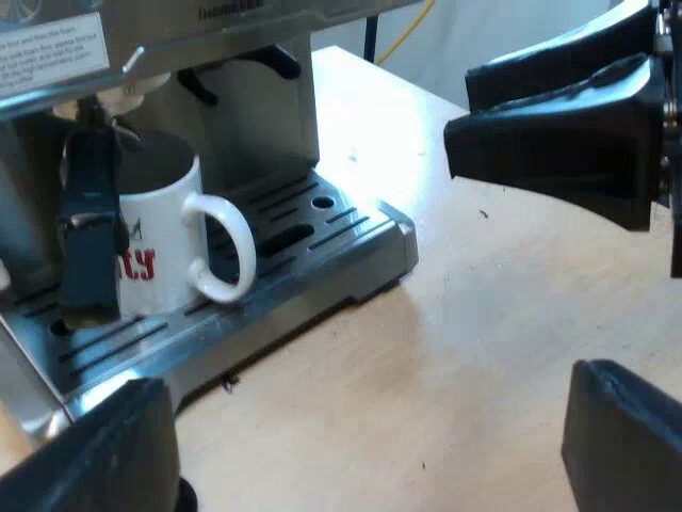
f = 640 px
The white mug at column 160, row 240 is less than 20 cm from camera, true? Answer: no
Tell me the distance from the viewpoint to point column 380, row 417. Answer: Somewhere near 44.9 cm.
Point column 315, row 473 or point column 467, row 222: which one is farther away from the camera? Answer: Point column 467, row 222 is the farther one.
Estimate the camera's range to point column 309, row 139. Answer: 57.4 cm.
